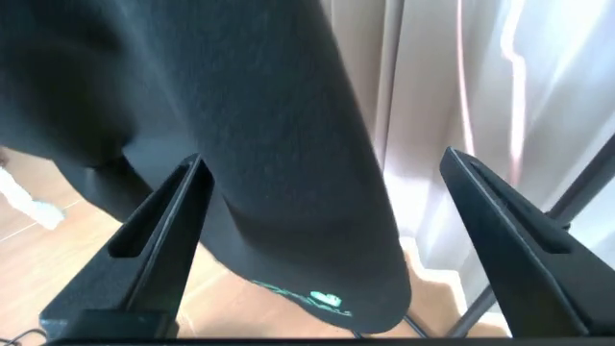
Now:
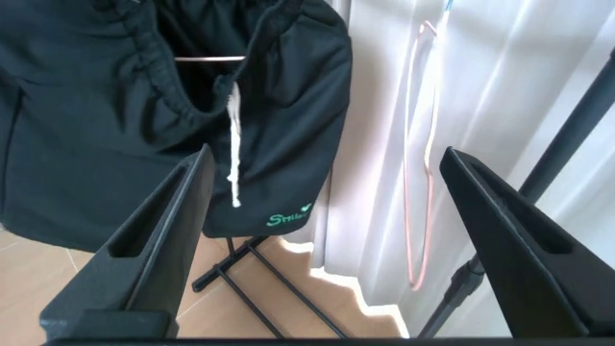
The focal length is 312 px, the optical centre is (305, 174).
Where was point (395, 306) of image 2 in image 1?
[454, 271]
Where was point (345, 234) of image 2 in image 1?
[401, 192]
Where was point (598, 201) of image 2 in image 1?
out of view
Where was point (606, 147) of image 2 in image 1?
out of view
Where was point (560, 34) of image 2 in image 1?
out of view
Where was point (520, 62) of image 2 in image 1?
out of view
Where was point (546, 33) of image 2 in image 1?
out of view
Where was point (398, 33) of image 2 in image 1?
out of view
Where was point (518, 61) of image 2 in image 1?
out of view
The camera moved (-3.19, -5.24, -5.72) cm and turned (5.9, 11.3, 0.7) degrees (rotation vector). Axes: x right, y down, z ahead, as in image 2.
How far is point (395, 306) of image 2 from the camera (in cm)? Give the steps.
In image 1: (454, 271)
Lens distortion: small
Corrected for the turn = (454, 271) rotated by (-5.9, -11.3, -0.7) degrees = (389, 298)
Shift in y = 298 - 306 = -8 px, too small to triangulate
Depth by eye ≈ 125.6 cm
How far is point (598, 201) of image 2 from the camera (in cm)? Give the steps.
In image 1: out of view, so can't triangulate
Depth by eye ≈ 55.0 cm
